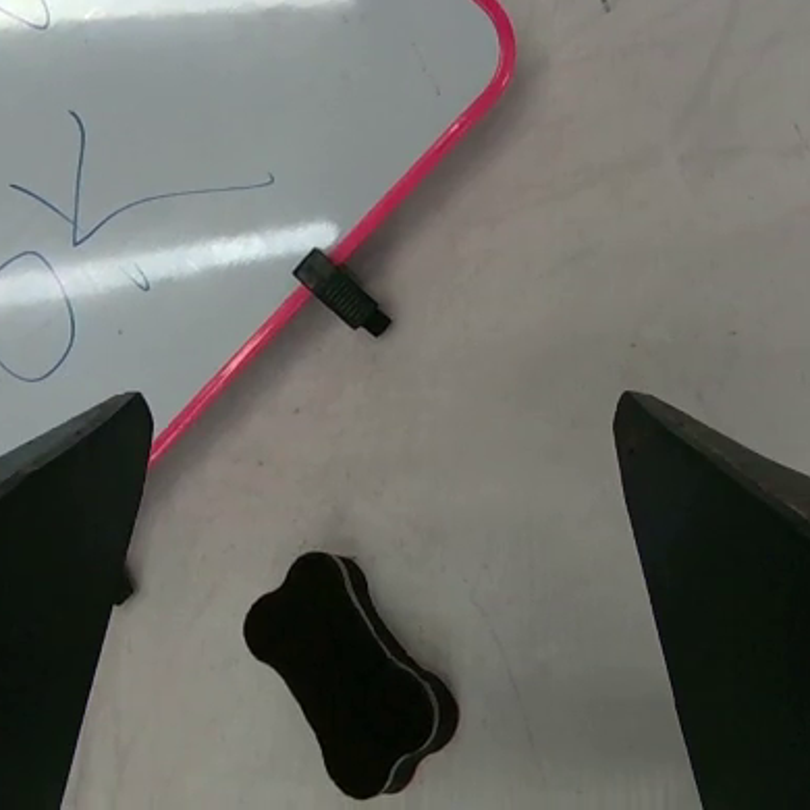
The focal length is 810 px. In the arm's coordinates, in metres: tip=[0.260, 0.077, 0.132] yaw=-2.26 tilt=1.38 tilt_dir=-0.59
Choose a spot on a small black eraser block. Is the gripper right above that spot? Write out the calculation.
Small black eraser block: at (349, 669)
Going straight down, the gripper lands at: (585, 548)
Gap right in the picture ≈ -0.068 m
Gap up in the picture ≈ -0.035 m
Picture right, in the arm's axes = (cos(yaw), sin(yaw)) = (cos(-2.26), sin(-2.26)) = (-0.636, -0.772)
Picture up, in the arm's axes = (-sin(yaw), cos(yaw)) = (0.772, -0.636)
Move = gap right × picture right + gap up × picture up = -0.068 × (-0.636, -0.772) + (-0.035) × (0.772, -0.636) = (0.016, 0.075) m
Goal = tip + move = (0.260, 0.077) + (0.016, 0.075) = (0.276, 0.152) m
Length of the move = √(0.016² + 0.075²) = 0.077 m
Lined up (within 0.02 m)? 0.077 ≥ 0.02, so no
